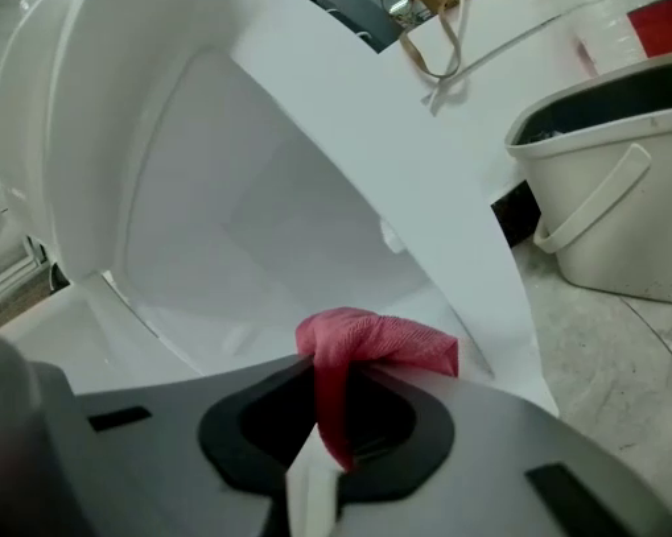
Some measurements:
Range to the red cloth at (x=367, y=343)? A rough figure will do. Answer: 0.10m
If you stretched a string from the white cabinet at (x=242, y=231) straight to the red cloth at (x=367, y=343), how long would it be? A rough figure will do. Answer: 0.25m
How far from the camera would you say the spot at (x=452, y=126) is? A rough figure will do. Answer: 0.24m
In this photo, does the white cabinet at (x=242, y=231) lie less than 0.6m from the point the shot was taken from? True or false? Answer: true
What's the as-the-crow-flies distance from the spot at (x=392, y=199) to the spot at (x=452, y=126)? A rough figure will do. Answer: 0.29m
Relative to the camera, is the spot at (x=233, y=408) nearer than the spot at (x=392, y=199)? True or false? Answer: true
